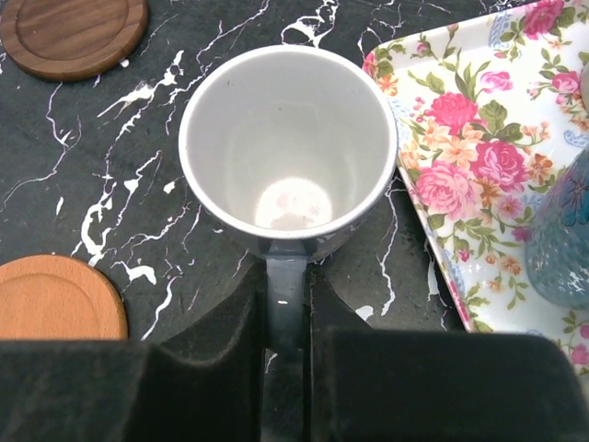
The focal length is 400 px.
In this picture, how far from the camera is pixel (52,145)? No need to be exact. 23 cm
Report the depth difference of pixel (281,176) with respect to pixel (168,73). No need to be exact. -7 cm
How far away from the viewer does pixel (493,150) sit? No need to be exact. 21 cm
